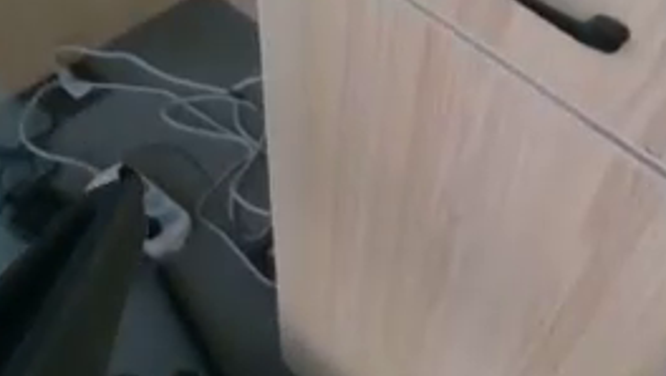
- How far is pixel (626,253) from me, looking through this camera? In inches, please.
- About 18.1 in from the camera.
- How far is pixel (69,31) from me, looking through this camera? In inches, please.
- About 58.2 in from the camera.
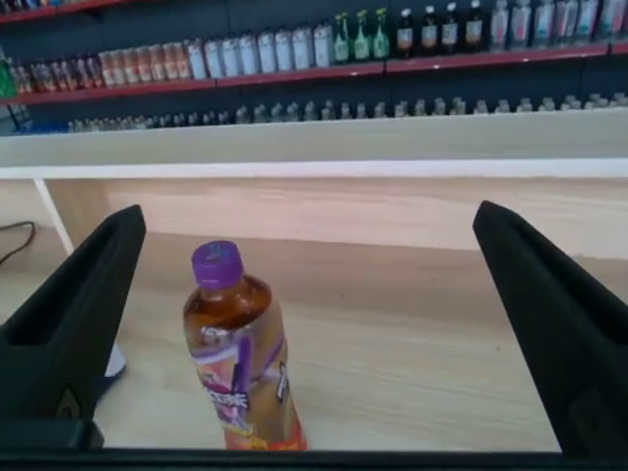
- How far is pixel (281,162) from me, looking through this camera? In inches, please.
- About 14.7 in from the camera.
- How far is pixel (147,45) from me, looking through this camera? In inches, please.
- About 83.3 in from the camera.
